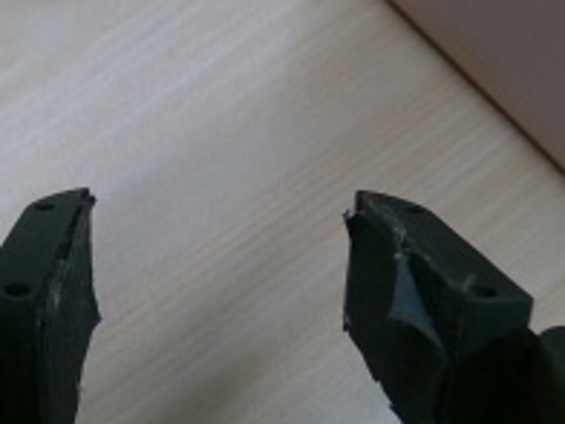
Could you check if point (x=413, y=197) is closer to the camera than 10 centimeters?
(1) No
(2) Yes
1
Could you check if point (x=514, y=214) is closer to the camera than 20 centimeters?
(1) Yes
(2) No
1
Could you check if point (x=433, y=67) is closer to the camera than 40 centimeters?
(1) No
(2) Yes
2
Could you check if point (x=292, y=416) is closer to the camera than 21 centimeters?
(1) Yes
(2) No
1
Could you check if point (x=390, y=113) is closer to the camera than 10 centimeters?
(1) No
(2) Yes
1
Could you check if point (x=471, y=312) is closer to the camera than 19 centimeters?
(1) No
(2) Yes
2
